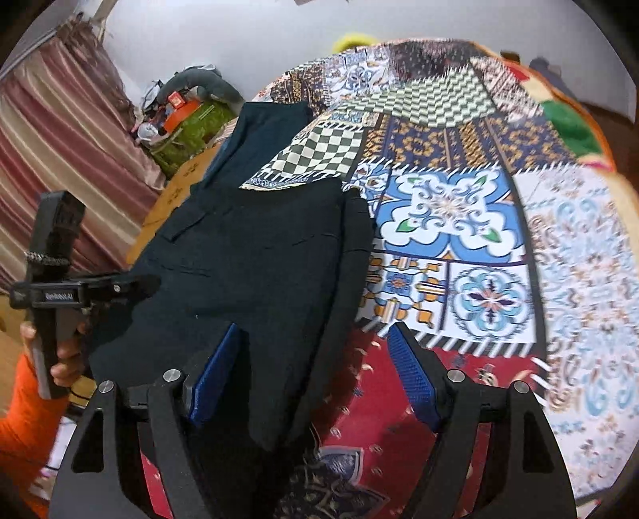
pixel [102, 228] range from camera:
117.9 cm
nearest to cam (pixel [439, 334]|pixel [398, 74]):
pixel [439, 334]
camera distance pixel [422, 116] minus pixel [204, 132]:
-100.4 cm
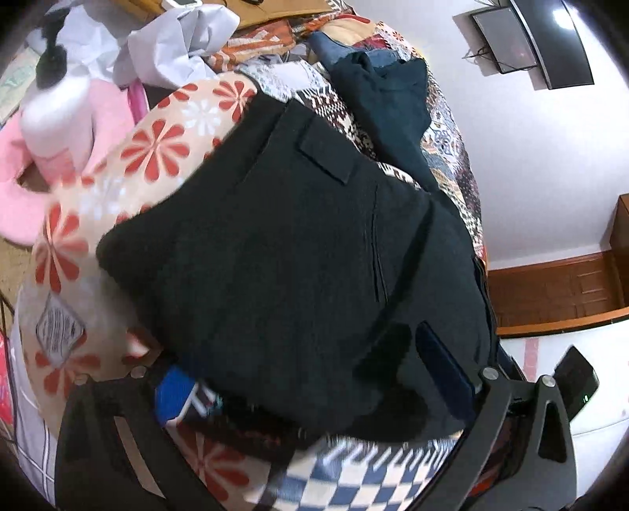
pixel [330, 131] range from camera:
16.7 cm
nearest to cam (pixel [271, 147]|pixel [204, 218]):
pixel [204, 218]
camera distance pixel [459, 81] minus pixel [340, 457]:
89.8 cm
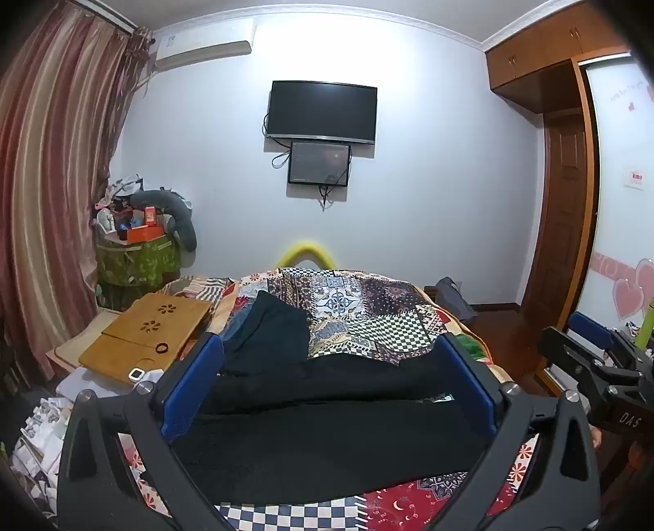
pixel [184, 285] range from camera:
110.3 cm
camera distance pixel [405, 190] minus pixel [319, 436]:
140.7 cm
